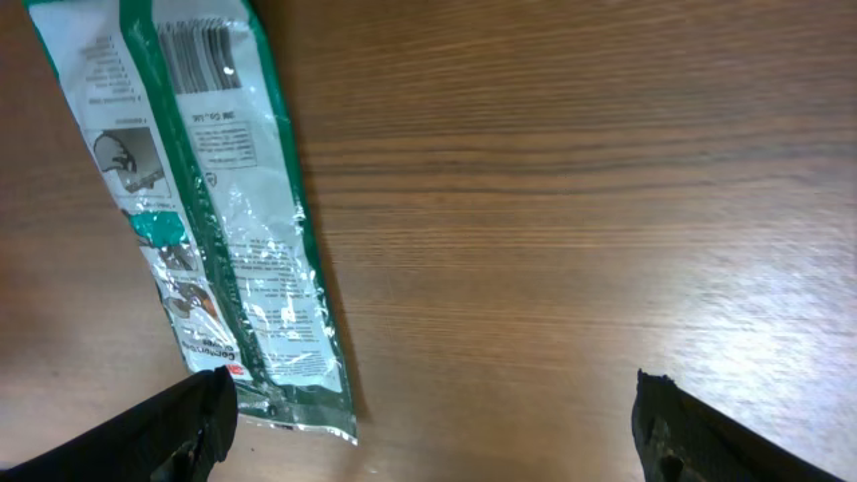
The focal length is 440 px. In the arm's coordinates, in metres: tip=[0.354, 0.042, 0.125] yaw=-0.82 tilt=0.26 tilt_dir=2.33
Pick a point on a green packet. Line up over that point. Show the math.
Green packet: at (162, 62)
Going straight down, the gripper lands at: (495, 201)
Offset right in the picture ≈ -0.162 m
Offset up in the picture ≈ 0.062 m
Picture right, in the arm's axes = (cos(yaw), sin(yaw)) = (cos(-0.82), sin(-0.82)) = (0.682, -0.731)
Picture up, in the arm's axes = (-sin(yaw), cos(yaw)) = (0.731, 0.682)
Move = offset right × picture right + offset up × picture up = -0.162 × (0.682, -0.731) + 0.062 × (0.731, 0.682) = (-0.065, 0.161) m
Target = tip + move = (0.354, 0.042) + (-0.065, 0.161) = (0.289, 0.203) m
Length of the move = √((-0.065)² + 0.161²) = 0.174 m
Lined up already (within 0.02 m)? 0.174 ≥ 0.02, so no
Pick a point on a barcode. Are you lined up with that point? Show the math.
Barcode: at (194, 40)
Going straight down, the gripper lands at: (495, 201)
Offset right in the picture ≈ -0.142 m
Offset up in the picture ≈ 0.072 m
Picture right, in the arm's axes = (cos(yaw), sin(yaw)) = (cos(-0.82), sin(-0.82)) = (0.682, -0.731)
Picture up, in the arm's axes = (-sin(yaw), cos(yaw)) = (0.731, 0.682)
Move = offset right × picture right + offset up × picture up = -0.142 × (0.682, -0.731) + 0.072 × (0.731, 0.682) = (-0.044, 0.153) m
Target = tip + move = (0.354, 0.042) + (-0.044, 0.153) = (0.310, 0.195) m
Length of the move = √((-0.044)² + 0.153²) = 0.159 m
Lined up (within 0.02 m)? 0.159 ≥ 0.02, so no
